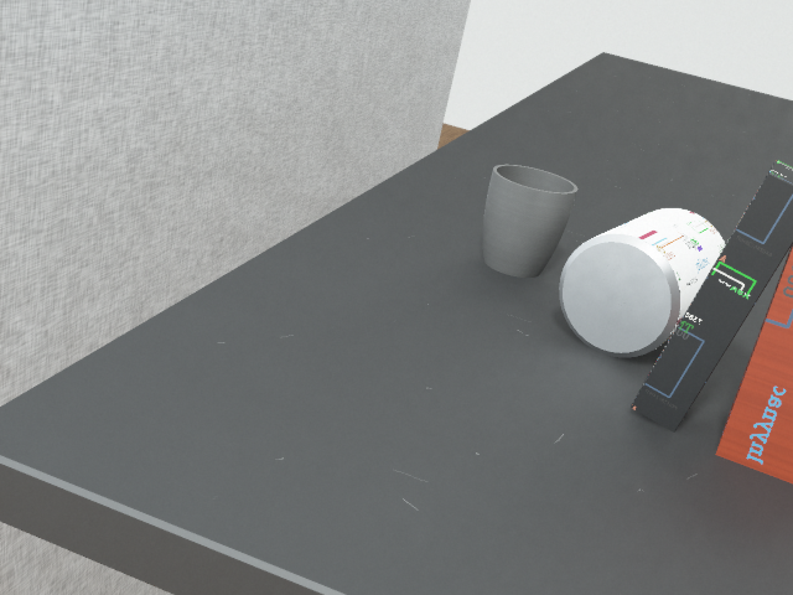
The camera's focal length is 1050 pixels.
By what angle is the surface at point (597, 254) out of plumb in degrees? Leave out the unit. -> 0
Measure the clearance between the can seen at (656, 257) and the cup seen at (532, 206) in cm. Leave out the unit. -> 4
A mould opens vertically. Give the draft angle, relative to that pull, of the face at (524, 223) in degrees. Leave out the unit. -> 4
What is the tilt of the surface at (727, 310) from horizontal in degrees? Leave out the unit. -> 90
